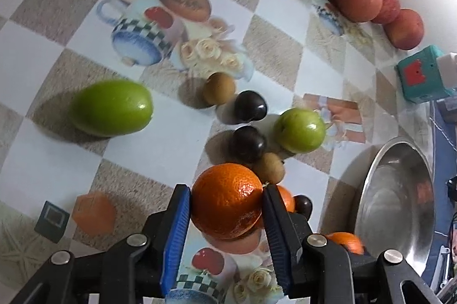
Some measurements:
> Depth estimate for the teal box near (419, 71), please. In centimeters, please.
33 centimeters
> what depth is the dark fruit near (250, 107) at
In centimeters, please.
20 centimeters
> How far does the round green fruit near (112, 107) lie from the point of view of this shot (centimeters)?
14 centimeters
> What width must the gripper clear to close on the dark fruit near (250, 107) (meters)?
0.03 meters
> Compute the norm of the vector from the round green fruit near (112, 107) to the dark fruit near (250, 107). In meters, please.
0.11 meters
